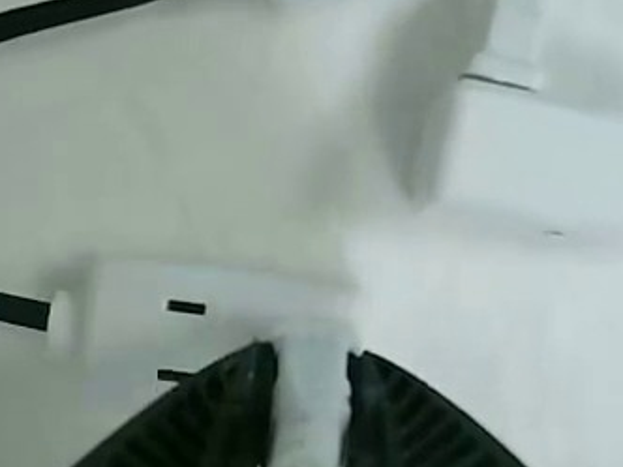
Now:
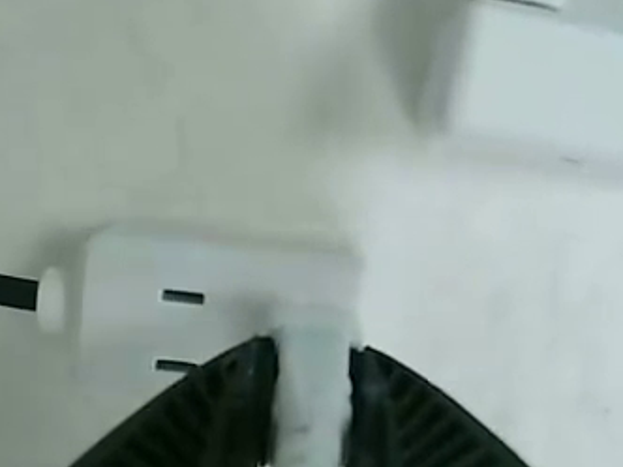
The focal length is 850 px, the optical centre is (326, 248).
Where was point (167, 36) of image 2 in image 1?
[175, 117]
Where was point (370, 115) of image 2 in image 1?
[366, 191]
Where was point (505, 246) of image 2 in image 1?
[496, 317]
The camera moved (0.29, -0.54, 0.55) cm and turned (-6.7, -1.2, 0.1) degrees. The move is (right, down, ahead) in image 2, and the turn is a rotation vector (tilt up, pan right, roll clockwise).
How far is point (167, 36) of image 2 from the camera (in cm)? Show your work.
Same point in image 1: (175, 117)
Lens distortion: small
With the camera's turn undone = (175, 117) rotated by (6.7, 1.2, -0.1) degrees = (189, 14)
Parallax in x = 189 - 167 = 22 px
Pixels from centre = 189 - 326 = -137 px
Depth = (focal length * move right - pixels from centre * move ahead) / parallax = (850 * 0.29 - (-137) * 0.55) / 22 = (246.5 - (-75.35)) / 22 = 321.85 / 22 = 14.6 cm
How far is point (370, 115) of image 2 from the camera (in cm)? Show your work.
Same point in image 1: (366, 191)
Lens distortion: small
With the camera's turn undone = (366, 191) rotated by (6.7, 1.2, -0.1) degrees = (384, 90)
Parallax in y = 90 - 115 = -25 px
Pixels from centre = 90 - 248 = -158 px
Depth = (focal length * move down - pixels from centre * move ahead) / parallax = (850 * (-0.54) - (-158) * 0.55) / (-25) = (-459 - (-86.9)) / (-25) = -372.1 / (-25) = 14.9 cm
